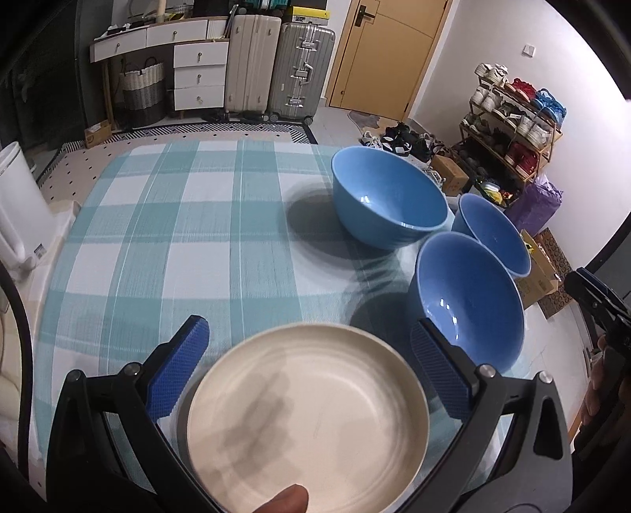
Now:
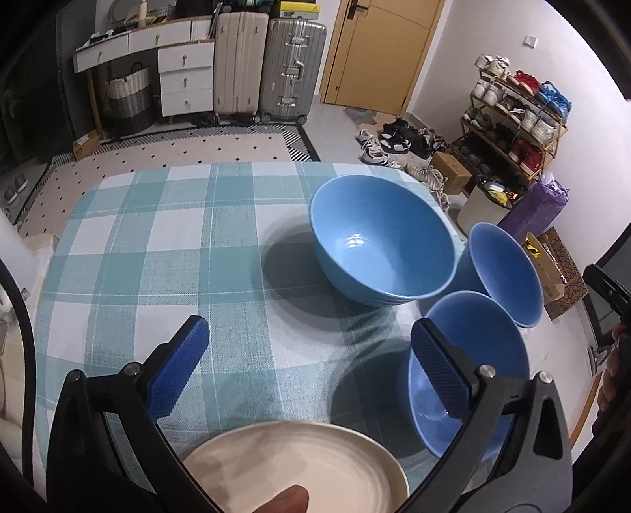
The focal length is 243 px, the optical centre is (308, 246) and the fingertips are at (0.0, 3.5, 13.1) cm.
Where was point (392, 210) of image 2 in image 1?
[396, 180]
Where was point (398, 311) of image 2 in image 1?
[401, 259]
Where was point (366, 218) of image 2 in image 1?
[375, 183]
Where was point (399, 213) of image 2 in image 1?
[402, 182]
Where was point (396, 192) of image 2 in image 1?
[400, 165]
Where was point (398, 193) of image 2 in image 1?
[402, 165]
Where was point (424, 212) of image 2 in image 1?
[423, 182]
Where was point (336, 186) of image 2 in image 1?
[353, 153]
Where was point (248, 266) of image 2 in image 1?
[274, 215]
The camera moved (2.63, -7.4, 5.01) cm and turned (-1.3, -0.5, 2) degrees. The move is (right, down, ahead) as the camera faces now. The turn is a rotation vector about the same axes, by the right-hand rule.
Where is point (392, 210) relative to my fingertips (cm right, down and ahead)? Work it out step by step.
In image 1: (396, 180)
Lens distortion: too large to triangulate
Estimated depth ≈ 29.6 cm
Right of the camera ≈ 10.7 cm
Down from the camera ≈ -4.6 cm
Offset = (right, down, depth) − fingertips = (10.7, -4.6, 29.6) − (0.0, 3.5, 13.1) = (10.7, -8.1, 16.5) cm
Between the fingers? no
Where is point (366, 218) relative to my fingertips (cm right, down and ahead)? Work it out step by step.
In image 1: (375, 183)
Lens distortion: too large to triangulate
Estimated depth ≈ 30.8 cm
Right of the camera ≈ 7.5 cm
Down from the camera ≈ -3.6 cm
Offset = (right, down, depth) − fingertips = (7.5, -3.6, 30.8) − (0.0, 3.5, 13.1) = (7.5, -7.1, 17.7) cm
Between the fingers? no
